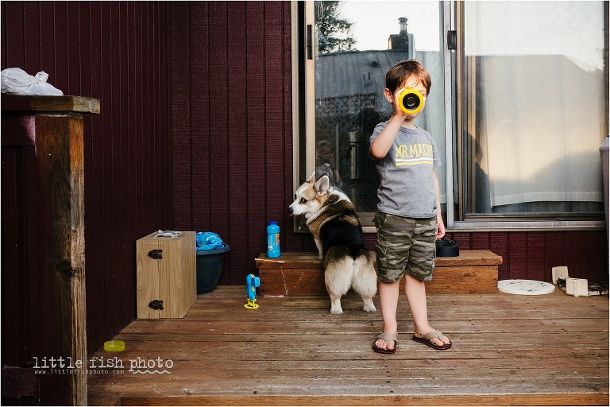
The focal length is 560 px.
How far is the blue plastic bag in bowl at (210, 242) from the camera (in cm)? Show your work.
Edge pixels: (195, 241), (223, 241)
True size ≈ 19.9 cm
Size in pixels = 223 - 195 = 28 px
Distance = focal length × true size / size in pixels = 560 × 19.9 / 28 = 398.0 cm
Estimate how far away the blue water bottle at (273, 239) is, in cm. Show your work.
Edge pixels: (272, 221), (273, 258)
True size ≈ 27.0 cm
Size in pixels = √((273 - 272)² + (258 - 221)²) = 37 px
Distance = focal length × true size / size in pixels = 560 × 27.0 / 37 = 408.6 cm
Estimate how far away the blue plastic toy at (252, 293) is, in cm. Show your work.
Edge pixels: (253, 274), (251, 309)
True size ≈ 23.0 cm
Size in pixels = √((253 - 251)² + (309 - 274)²) = 35 px
Distance = focal length × true size / size in pixels = 560 × 23.0 / 35 = 368.0 cm
